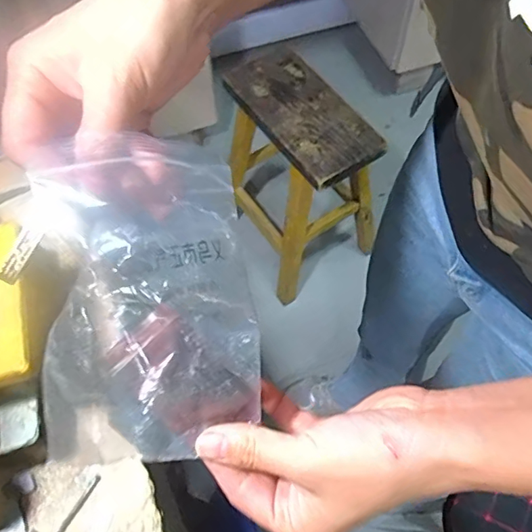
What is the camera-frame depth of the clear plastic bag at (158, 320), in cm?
22.8
